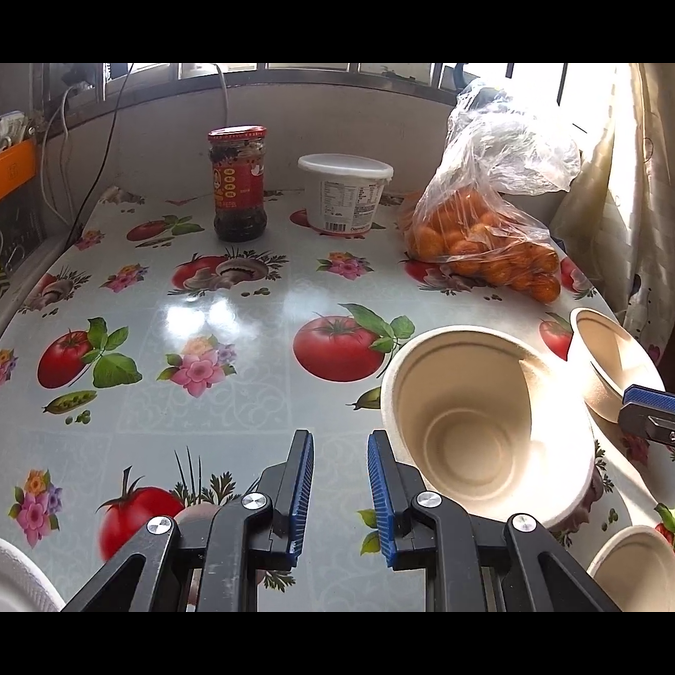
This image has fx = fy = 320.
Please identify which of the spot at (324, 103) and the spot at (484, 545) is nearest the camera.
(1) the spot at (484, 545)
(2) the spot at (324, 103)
(1) the spot at (484, 545)

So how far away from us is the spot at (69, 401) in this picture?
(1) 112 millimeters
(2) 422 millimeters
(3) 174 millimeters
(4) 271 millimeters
(3) 174 millimeters

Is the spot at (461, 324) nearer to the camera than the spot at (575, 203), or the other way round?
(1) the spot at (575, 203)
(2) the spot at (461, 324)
(2) the spot at (461, 324)

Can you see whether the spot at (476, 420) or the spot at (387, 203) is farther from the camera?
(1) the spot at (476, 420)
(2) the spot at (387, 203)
(2) the spot at (387, 203)

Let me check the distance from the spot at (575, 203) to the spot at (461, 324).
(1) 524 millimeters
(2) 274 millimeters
(1) 524 millimeters

